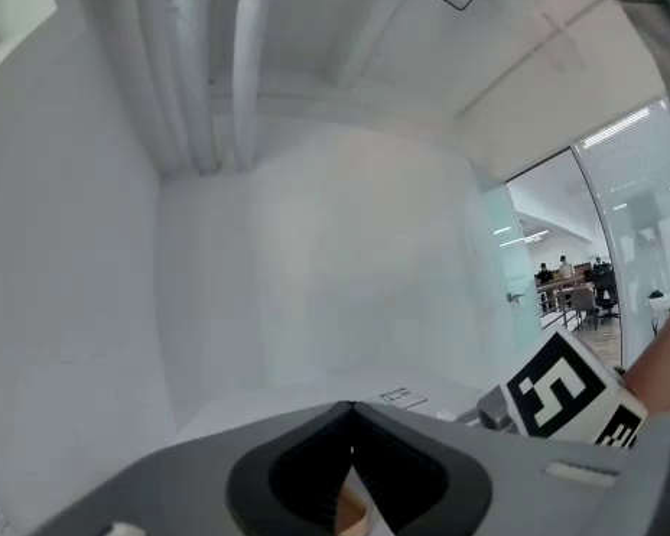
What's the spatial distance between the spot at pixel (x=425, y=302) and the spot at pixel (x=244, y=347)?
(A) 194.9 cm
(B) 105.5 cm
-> B
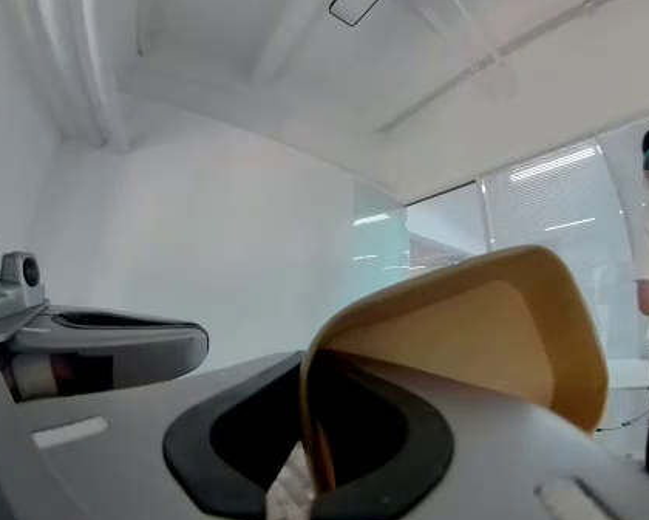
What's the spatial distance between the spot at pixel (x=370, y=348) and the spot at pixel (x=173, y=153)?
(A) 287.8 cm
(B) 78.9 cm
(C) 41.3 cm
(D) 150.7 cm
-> D
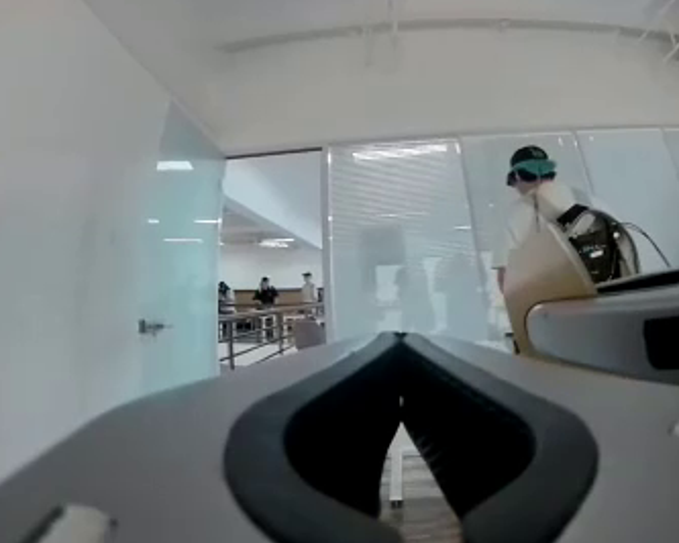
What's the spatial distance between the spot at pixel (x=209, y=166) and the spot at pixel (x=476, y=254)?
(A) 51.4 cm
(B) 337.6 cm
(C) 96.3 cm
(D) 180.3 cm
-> D
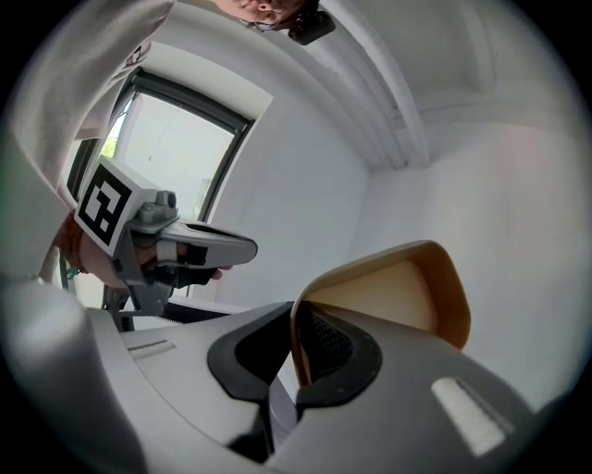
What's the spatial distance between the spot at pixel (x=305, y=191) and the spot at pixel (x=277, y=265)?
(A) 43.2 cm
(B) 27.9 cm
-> A
